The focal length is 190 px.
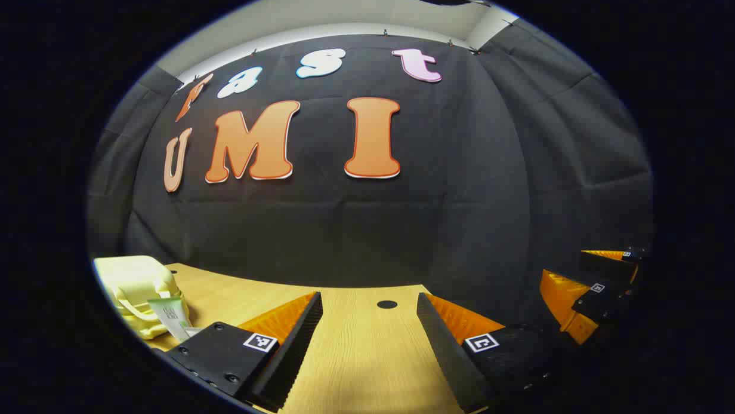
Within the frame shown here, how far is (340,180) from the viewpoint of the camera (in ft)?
1.921

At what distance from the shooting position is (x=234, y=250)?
0.577m

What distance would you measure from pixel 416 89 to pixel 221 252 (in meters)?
1.056

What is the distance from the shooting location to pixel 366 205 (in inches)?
23.29

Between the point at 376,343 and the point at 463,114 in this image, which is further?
the point at 463,114

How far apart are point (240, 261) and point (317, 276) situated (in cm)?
31.3

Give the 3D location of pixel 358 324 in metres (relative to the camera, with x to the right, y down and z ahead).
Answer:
(-0.022, 0.293, 0.349)

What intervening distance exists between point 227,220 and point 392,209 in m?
0.603

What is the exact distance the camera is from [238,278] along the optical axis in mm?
583

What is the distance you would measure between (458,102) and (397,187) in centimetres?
48.0

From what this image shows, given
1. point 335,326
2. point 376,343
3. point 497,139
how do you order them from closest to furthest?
point 376,343
point 335,326
point 497,139

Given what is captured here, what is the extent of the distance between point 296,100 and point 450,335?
2.621 feet

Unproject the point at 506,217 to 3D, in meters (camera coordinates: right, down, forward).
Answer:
(0.414, 0.033, 0.459)

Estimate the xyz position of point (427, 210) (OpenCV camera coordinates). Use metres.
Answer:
(0.189, 0.012, 0.581)

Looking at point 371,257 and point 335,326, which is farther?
point 371,257

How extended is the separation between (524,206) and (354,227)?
544 millimetres

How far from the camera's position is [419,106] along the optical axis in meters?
0.594

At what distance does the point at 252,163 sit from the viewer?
56.9cm

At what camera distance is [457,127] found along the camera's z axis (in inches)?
23.08

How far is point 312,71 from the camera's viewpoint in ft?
1.914

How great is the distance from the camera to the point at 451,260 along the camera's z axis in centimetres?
53.8

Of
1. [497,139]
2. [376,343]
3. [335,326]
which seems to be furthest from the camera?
[497,139]
